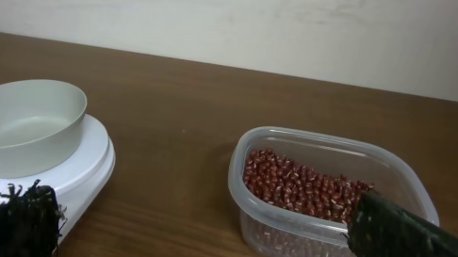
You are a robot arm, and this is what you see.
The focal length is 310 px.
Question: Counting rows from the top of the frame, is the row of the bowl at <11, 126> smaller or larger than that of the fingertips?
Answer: smaller

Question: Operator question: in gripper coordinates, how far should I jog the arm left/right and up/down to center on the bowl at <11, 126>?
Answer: left 8.6 in / down 4.0 in

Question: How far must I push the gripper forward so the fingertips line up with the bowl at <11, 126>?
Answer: 8.4 in

